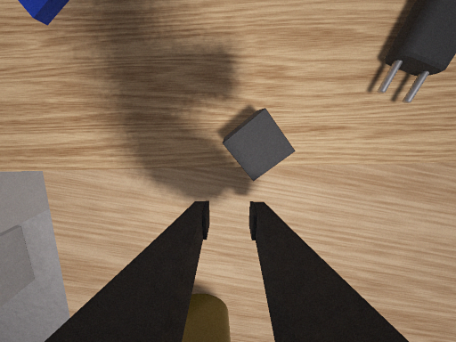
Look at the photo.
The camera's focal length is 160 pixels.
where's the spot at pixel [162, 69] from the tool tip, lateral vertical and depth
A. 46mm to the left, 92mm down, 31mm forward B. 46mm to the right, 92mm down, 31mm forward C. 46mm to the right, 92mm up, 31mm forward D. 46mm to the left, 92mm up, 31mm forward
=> D
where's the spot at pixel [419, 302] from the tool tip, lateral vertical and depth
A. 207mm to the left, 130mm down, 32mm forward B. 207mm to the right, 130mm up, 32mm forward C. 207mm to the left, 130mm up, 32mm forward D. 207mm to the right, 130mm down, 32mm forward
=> D
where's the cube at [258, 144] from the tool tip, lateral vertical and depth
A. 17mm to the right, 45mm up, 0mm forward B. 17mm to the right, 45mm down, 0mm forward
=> A
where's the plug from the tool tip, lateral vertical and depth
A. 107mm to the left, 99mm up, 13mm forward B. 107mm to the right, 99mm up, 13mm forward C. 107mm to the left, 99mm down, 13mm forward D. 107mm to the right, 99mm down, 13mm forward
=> B
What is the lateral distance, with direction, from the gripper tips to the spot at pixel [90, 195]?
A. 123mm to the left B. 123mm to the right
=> A
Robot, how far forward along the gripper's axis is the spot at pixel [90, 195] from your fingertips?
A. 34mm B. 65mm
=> A
